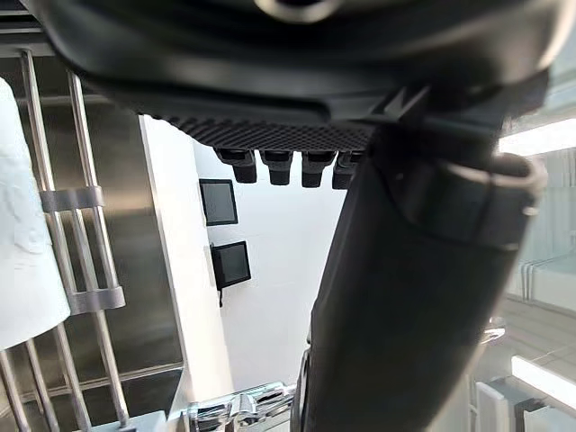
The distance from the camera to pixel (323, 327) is 6 cm.
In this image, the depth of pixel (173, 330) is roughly 35 cm.
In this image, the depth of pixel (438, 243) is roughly 4 cm.
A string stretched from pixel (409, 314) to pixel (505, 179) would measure 3 cm.
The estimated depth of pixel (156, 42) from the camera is 4 cm.
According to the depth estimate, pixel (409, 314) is 5 cm from the camera.
